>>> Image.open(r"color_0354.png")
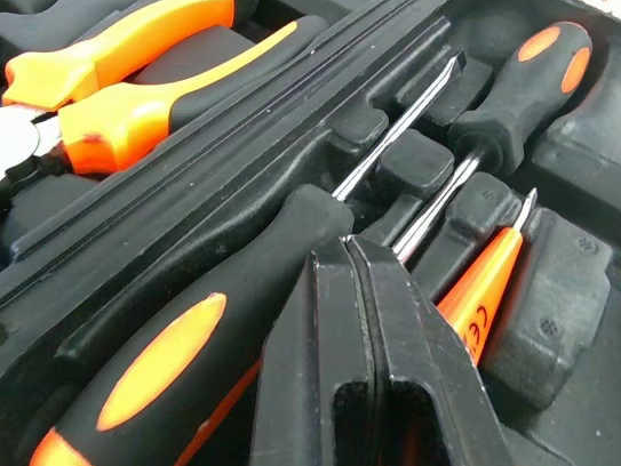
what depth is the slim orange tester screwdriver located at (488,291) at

10.2 cm.

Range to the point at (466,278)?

10.5 cm.

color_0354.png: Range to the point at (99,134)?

10.7 cm.

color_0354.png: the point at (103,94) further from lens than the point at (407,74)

Nope.

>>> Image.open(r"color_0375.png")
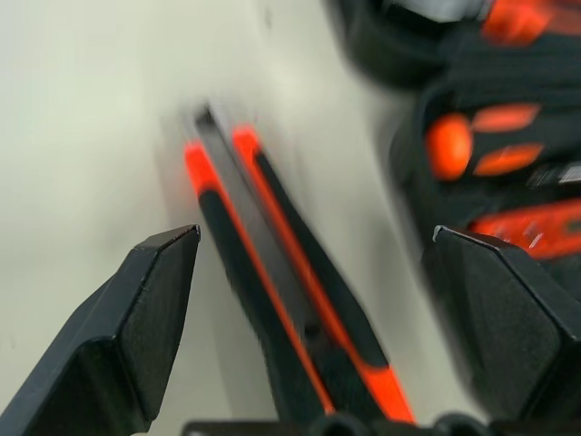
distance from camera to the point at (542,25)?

15.8 cm.

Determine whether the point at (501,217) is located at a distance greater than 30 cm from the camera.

Nope.

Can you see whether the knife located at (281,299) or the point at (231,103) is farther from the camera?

The point at (231,103).

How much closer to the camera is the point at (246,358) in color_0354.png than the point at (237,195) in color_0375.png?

3.8 cm.

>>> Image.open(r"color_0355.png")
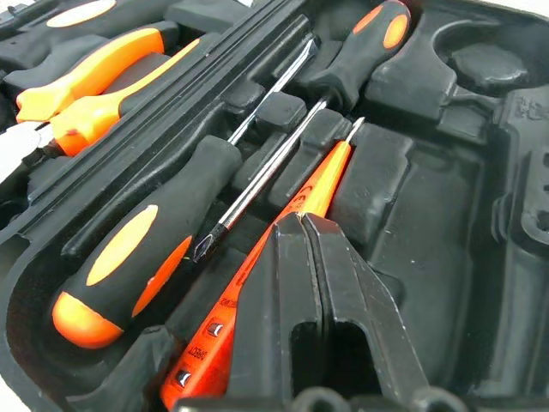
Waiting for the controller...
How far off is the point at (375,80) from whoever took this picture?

15.2 cm.

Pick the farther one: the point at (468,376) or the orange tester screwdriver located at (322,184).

The orange tester screwdriver located at (322,184).

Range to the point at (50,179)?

11.4 cm.

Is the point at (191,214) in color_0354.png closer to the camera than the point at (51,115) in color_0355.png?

Yep.

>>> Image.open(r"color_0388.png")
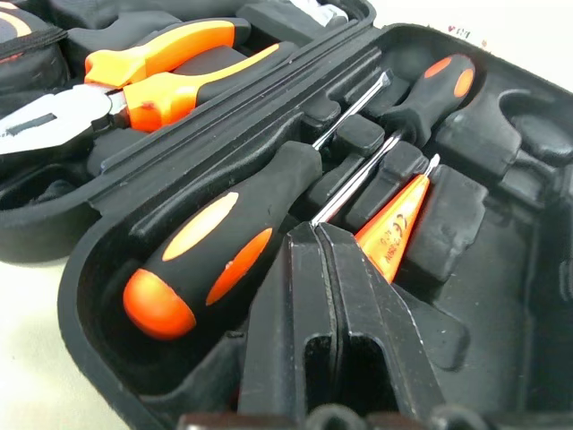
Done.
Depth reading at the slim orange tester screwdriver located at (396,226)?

11.7 cm.

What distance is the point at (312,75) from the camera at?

15.5 cm.

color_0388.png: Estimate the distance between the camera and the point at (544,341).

11.2 cm.

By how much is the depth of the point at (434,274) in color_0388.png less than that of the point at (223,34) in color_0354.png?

3.6 cm.

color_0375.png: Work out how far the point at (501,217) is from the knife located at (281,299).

8.3 cm.

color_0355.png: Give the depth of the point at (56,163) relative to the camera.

12.6 cm.

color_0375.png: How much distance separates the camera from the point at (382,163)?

14.3 cm.

